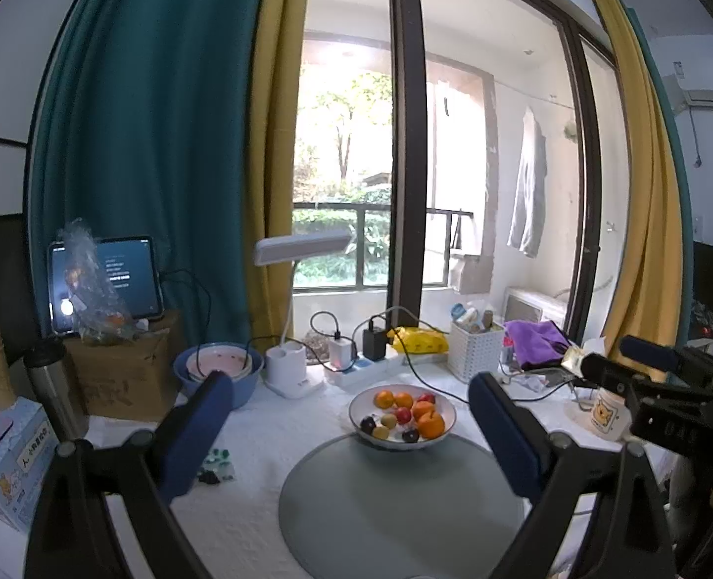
**Which of point <178, 478> or point <324, 462> is the shorter distance from the camera? Answer in a sentence.**
The nearer one is point <178, 478>.

**Please tell me the depth of point <277, 405> as seen from the camera. Tell me briefly.**
51.2 centimetres, roughly.

**I'm wondering how far point <230, 168> is from point <324, 462>. Tell me briefly.**
Around 49.6 centimetres, point to point.

**So how far away from us is point <168, 233> in this picture? Tell me briefly.**
About 54.5 centimetres.

